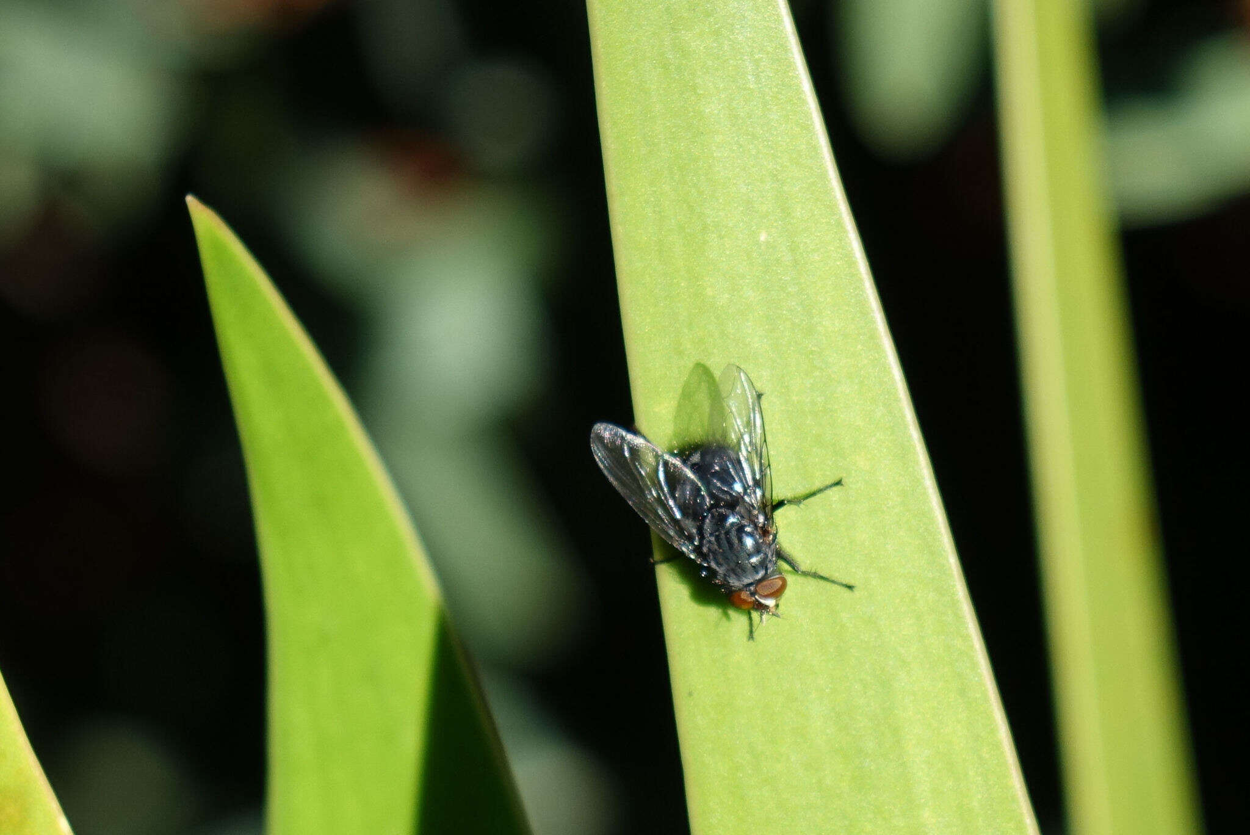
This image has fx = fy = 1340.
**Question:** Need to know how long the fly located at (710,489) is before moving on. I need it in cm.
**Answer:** 1.1 centimeters

